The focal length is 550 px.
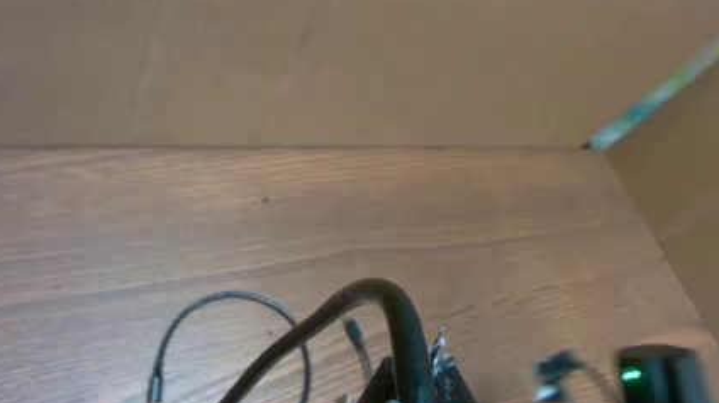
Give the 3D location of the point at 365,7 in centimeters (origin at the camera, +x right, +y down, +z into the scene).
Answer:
(0.7, -19.9, 56.2)

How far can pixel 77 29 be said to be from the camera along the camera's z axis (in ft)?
1.599

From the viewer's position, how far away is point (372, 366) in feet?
2.016

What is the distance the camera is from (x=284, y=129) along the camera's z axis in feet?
2.290

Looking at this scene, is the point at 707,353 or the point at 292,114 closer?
the point at 292,114

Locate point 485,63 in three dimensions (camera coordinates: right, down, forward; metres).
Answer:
(0.168, -0.183, 0.712)

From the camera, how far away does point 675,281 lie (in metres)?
0.954

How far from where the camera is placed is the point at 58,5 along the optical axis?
0.462 metres

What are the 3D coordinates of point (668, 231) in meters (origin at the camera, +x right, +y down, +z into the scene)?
(0.584, 0.056, 0.977)

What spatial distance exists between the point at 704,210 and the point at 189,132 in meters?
0.858

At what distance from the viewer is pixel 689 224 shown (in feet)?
3.099

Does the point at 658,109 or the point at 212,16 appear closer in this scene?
the point at 212,16

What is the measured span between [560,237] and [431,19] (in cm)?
45.1

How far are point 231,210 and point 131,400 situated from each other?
22.2 centimetres

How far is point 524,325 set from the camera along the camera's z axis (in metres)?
0.741

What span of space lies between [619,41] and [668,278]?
0.462m

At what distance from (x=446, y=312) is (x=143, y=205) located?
37.4cm

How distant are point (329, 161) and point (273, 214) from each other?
123 mm

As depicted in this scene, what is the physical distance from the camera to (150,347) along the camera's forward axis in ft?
1.745

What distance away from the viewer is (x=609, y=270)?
2.909 ft

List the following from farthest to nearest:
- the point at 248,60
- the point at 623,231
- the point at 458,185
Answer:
the point at 623,231 → the point at 458,185 → the point at 248,60

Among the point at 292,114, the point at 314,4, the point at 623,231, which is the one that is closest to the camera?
the point at 314,4

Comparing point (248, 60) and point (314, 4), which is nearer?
point (314, 4)
